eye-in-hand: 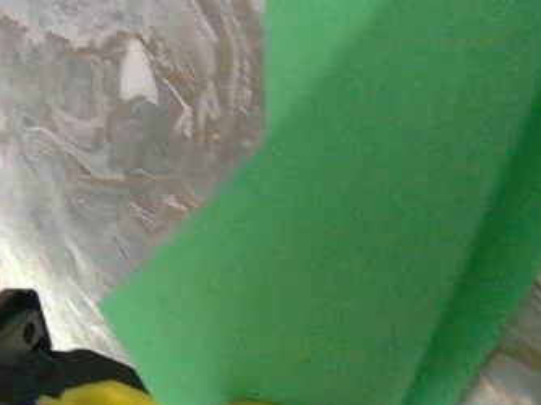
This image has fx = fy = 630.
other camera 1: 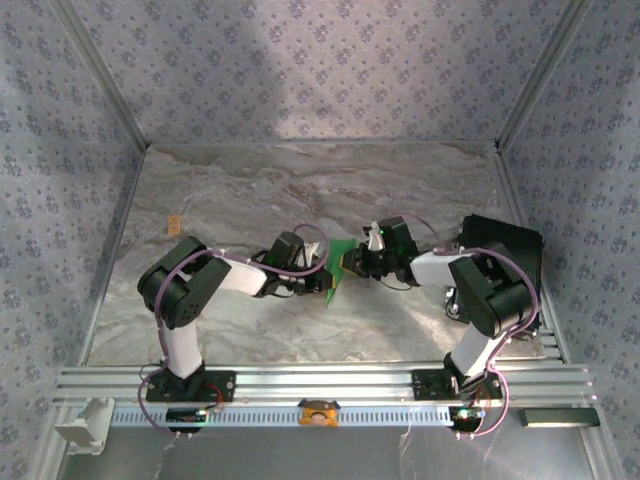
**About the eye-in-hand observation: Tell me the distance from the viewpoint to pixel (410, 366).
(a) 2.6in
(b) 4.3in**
b

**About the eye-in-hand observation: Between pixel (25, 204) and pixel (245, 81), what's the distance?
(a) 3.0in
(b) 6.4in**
b

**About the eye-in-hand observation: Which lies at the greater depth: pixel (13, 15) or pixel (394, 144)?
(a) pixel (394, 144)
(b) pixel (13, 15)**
b

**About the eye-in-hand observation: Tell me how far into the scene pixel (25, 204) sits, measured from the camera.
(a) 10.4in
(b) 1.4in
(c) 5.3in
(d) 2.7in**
a

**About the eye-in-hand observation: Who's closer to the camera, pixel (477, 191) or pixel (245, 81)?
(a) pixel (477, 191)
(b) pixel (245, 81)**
a

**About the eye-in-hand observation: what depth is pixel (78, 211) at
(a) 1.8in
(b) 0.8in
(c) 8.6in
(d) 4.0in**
c

